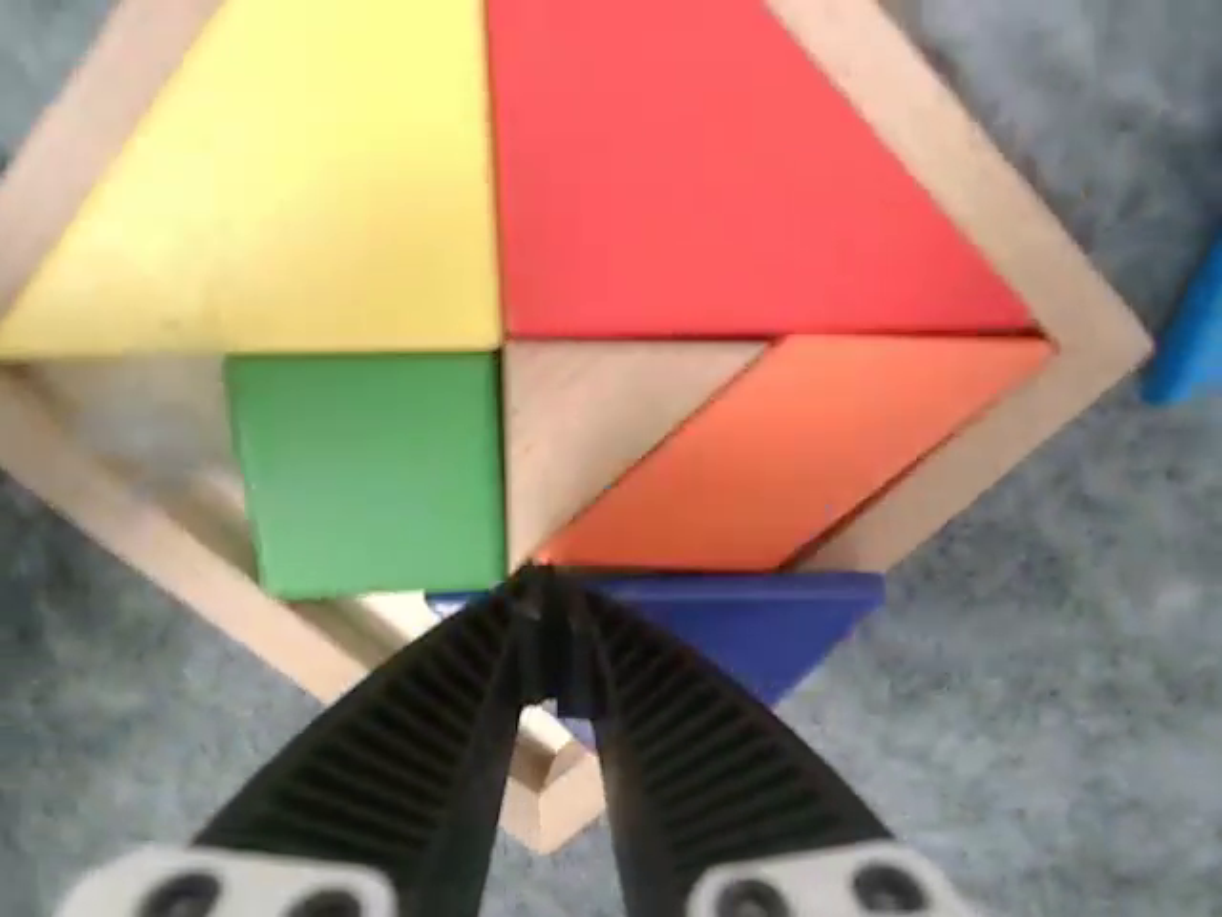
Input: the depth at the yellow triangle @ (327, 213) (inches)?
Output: 4.3 in
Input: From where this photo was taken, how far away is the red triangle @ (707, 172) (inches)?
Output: 4.2 in
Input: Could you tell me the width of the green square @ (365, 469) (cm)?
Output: 3.6 cm
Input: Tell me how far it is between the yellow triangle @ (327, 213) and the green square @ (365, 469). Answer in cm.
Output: 3.4 cm
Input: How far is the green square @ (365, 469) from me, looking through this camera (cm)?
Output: 12.1 cm
